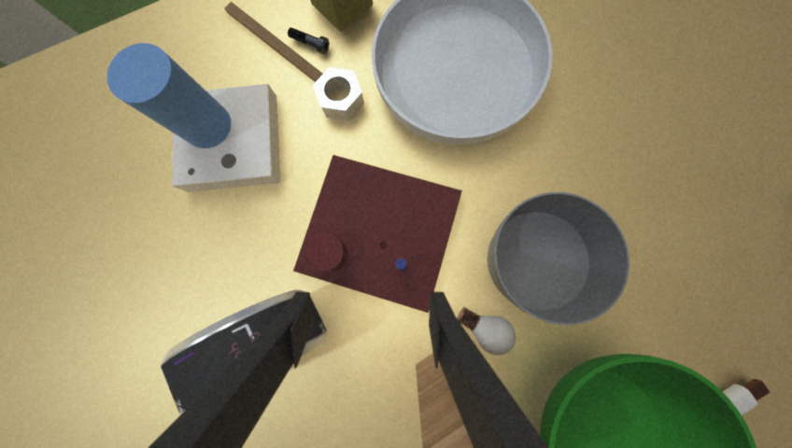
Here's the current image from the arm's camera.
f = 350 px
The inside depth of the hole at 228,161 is 0.015 m.
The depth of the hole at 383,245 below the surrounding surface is 0.003 m.
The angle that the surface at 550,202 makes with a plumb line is 6 degrees.
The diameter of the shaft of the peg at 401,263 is 0.007 m.
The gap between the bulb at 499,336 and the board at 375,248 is 0.019 m.
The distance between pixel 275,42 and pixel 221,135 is 0.093 m.
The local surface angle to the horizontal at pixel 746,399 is 2 degrees.
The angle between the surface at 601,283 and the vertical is 7 degrees.
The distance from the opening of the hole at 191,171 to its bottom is 0.006 m.
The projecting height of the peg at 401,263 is 0.026 m.
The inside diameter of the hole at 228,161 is 0.011 m.
